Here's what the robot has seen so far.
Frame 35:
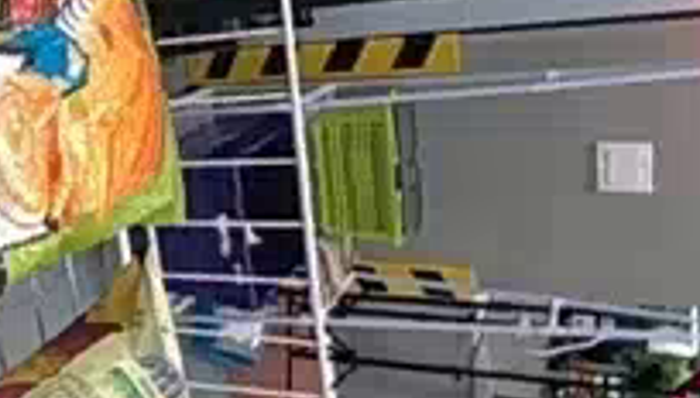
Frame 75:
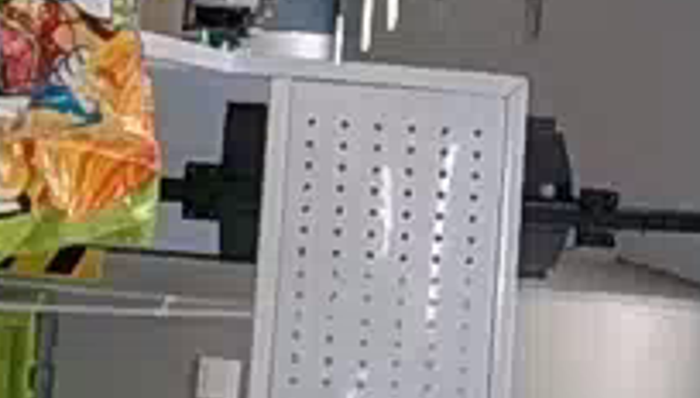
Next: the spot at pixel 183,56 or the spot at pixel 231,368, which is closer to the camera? The spot at pixel 183,56
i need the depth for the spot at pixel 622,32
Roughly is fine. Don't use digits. Three hundred twenty-seven centimetres
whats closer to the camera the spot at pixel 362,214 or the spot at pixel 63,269 The spot at pixel 362,214
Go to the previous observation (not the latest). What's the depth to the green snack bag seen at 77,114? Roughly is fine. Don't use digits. Twenty-one centimetres
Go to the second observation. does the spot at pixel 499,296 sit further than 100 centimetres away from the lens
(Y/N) N
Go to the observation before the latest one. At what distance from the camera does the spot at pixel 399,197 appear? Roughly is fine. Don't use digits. One hundred seventy-eight centimetres
